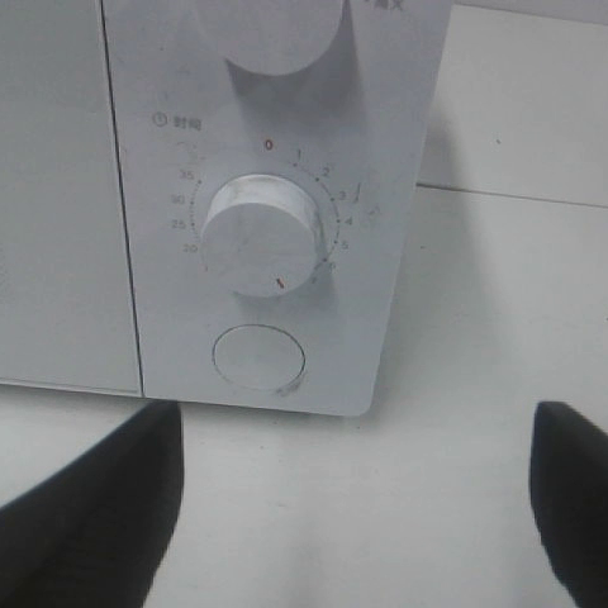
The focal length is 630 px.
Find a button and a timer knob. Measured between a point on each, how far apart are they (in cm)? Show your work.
Button: at (259, 357), depth ~ 24.7 cm
Timer knob: at (265, 234), depth ~ 19.3 cm
Offset across the image ~ 4.5 cm
Depth offset = 24.7 - 19.3 = 5.4 cm
Distance = sqrt(offset across the image**2 + depth offset**2) = sqrt(4.5**2 + 5.4**2) = 7.0 cm
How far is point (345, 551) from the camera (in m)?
0.237
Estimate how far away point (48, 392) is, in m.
0.279
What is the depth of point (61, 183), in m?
0.206
